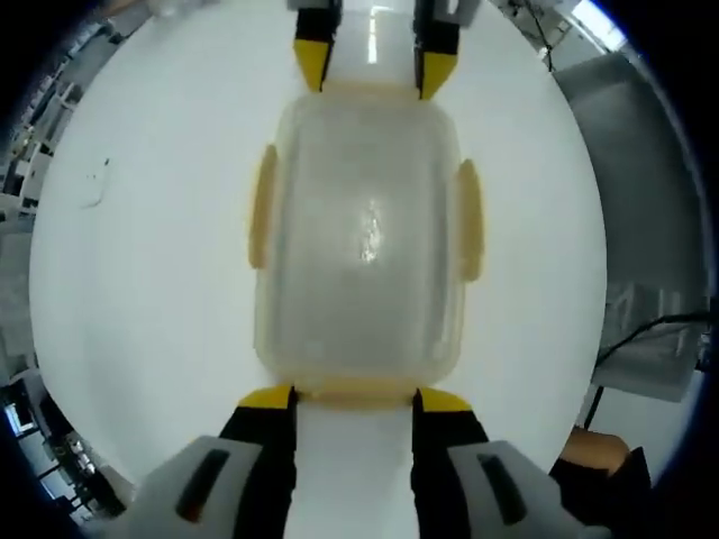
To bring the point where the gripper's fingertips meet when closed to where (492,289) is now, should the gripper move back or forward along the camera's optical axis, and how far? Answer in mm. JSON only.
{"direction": "forward", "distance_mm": 22}

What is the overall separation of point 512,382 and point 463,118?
21.8 cm

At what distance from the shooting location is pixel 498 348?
0.147m

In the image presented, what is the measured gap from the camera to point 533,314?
147 mm

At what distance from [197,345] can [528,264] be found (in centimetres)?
25.9

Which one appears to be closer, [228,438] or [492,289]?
[228,438]

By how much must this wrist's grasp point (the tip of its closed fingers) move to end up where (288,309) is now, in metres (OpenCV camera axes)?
(-0.034, -0.034, 0.001)

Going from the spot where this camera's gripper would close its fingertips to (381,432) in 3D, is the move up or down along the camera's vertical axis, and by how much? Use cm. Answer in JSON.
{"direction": "down", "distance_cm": 6.0}

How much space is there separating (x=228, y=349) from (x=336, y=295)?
9.1 cm

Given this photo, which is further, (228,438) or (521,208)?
(521,208)

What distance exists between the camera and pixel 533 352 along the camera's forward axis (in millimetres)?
147

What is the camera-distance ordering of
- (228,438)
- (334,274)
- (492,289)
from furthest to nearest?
(492,289) → (334,274) → (228,438)

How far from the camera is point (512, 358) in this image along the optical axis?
14.7 centimetres

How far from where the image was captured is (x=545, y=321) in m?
0.147

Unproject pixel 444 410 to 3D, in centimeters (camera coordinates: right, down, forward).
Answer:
(3.5, 5.2, 7.9)

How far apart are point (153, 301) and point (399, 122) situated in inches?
9.45

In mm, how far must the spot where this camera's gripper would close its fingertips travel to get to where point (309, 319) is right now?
36

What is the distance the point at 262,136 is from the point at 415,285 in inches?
5.93

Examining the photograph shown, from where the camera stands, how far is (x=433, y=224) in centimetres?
13.2

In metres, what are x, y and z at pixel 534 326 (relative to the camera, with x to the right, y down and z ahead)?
(0.143, 0.038, 0.147)

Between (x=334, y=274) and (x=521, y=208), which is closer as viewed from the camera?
(x=334, y=274)

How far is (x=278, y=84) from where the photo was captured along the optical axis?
0.143 meters

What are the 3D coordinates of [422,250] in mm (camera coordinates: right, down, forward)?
(38, -16, 129)

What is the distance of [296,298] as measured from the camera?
125mm

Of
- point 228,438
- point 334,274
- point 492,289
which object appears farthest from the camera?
point 492,289

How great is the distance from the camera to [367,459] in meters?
0.145

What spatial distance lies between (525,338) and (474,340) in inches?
2.01
